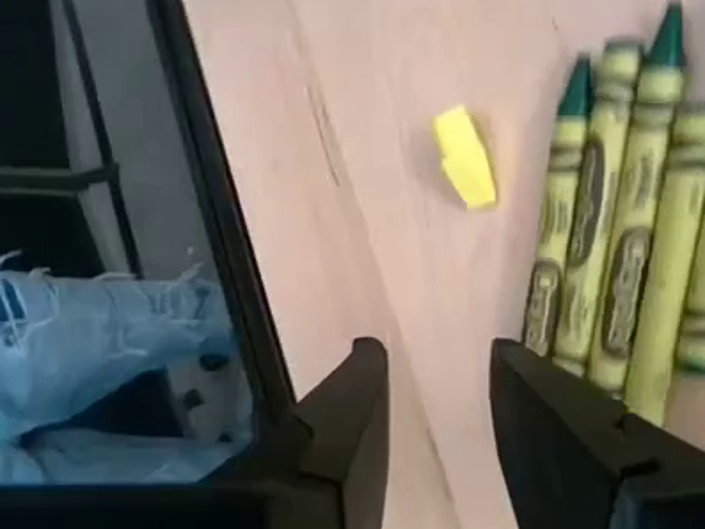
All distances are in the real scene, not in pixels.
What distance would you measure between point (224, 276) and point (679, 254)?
155 millimetres

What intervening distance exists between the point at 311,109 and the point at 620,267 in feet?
0.353

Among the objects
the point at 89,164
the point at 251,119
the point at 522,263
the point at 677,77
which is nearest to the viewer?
the point at 677,77

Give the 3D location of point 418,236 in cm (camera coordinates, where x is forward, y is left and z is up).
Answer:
(16.0, -1.9, 0.8)

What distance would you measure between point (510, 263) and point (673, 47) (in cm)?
5.9

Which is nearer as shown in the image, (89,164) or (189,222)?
(189,222)

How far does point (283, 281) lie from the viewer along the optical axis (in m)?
0.198

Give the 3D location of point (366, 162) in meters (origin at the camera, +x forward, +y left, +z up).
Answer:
(0.170, -0.005, 0.030)

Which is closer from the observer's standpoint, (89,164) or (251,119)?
(251,119)

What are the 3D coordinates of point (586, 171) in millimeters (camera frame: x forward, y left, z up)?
(122, -51, 20)

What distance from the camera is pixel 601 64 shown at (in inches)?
4.76

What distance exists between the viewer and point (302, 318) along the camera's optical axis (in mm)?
193

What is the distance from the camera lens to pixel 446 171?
0.484 feet

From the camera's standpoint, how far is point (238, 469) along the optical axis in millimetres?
61

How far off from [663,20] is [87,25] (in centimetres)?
200.4

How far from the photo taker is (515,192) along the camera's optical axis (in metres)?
0.140

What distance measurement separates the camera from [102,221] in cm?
179.4

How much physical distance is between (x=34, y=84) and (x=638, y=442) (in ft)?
7.115

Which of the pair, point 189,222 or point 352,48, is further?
point 189,222

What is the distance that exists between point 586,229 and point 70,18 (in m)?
2.115

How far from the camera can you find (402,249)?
16.4cm

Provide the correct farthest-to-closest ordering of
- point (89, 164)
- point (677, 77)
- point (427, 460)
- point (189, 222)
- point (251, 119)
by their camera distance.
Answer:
point (89, 164) > point (189, 222) > point (251, 119) > point (427, 460) > point (677, 77)

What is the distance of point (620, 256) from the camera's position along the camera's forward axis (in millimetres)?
118
